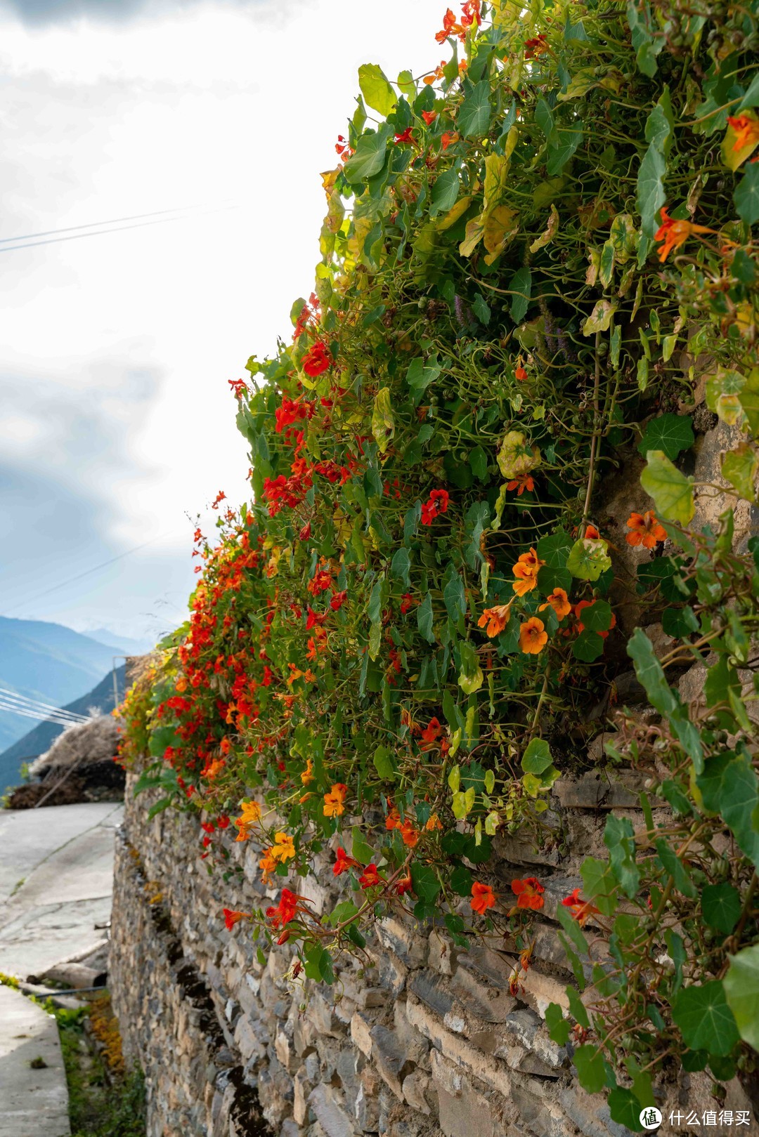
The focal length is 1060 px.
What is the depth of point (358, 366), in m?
1.63
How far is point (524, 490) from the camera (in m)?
1.32
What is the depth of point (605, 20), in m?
1.18
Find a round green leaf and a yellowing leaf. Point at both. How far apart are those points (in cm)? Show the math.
Round green leaf: pixel (708, 1017), depth ≈ 96.4 cm
Yellowing leaf: pixel (668, 488), depth ≈ 96.6 cm
Difference across the image ≈ 48.2 cm
Depth difference = 96.6 - 96.4 = 0.2 cm
Total distance = √(difference across the image² + depth difference²) = √(48.2² + 0.2²) = 48.2 cm
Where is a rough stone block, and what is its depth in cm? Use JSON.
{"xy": [459, 1050], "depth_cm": 150.6}
